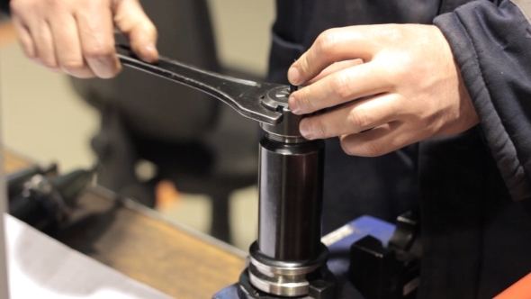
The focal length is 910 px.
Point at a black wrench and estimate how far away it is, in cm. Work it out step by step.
Pixel: (211, 86)
Edges: (116, 48), (282, 114)
Size in the image = √((282 − 116)² + (114 − 48)²) = 179 px
True size ≈ 16.5 cm
Depth = focal length × true size ÷ size in the image = 910 × 16.5 ÷ 179 = 83.9 cm
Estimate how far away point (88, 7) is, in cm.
99.5
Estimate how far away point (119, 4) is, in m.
1.067
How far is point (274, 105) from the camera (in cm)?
78.4
